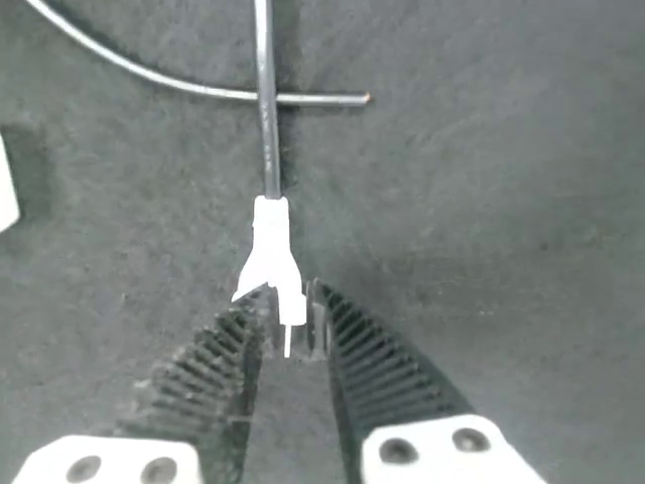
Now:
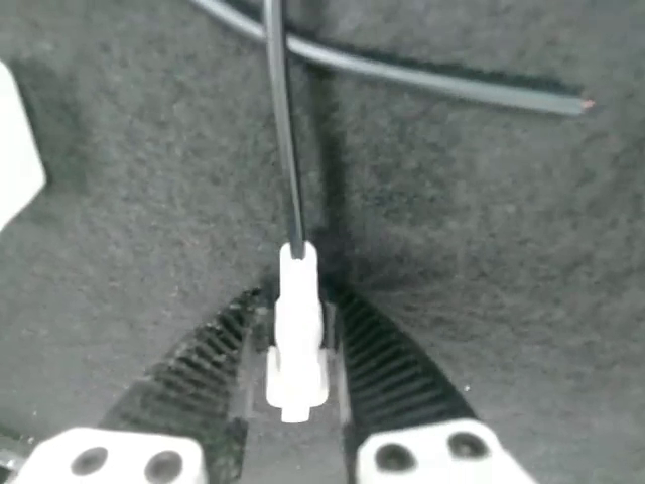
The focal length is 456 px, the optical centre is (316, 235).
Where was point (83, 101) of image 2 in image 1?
[51, 147]
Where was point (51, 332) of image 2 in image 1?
[18, 370]
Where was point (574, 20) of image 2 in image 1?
[347, 54]
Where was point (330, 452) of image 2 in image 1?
[280, 462]
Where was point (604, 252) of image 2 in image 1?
[423, 205]
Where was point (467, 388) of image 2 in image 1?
hidden
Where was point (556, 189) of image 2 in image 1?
[376, 162]
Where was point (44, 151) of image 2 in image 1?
[21, 191]
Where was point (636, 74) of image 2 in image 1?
[393, 79]
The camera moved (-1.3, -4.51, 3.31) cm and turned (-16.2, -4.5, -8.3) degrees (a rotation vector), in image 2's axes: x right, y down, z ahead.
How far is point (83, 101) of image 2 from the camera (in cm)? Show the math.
Same point in image 1: (51, 147)
Lens distortion: small
With the camera's turn undone = (51, 147) rotated by (16.2, 4.5, 8.3) degrees = (96, -30)
Shift in y = -30 - 101 = -131 px
Pixels from centre = -30 - 235 = -265 px
Depth = (focal length * move down - pixels from centre * move ahead) / shift = (456 * (-4.51) - (-265) * 3.31) / (-131) = (-2056.56 - (-877.15)) / (-131) = -1179.41 / (-131) = 9.0 cm
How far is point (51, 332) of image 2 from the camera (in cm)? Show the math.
Same point in image 1: (18, 370)
Lens distortion: small
With the camera's turn undone = (18, 370) rotated by (16.2, 4.5, 8.3) degrees = (68, 197)
Shift in y = 197 - 332 = -135 px
Pixels from centre = 197 - 235 = -38 px
Depth = (focal length * move down - pixels from centre * move ahead) / shift = (456 * (-4.51) - (-38) * 3.31) / (-135) = (-2056.56 - (-125.78)) / (-135) = -1930.78 / (-135) = 14.3 cm
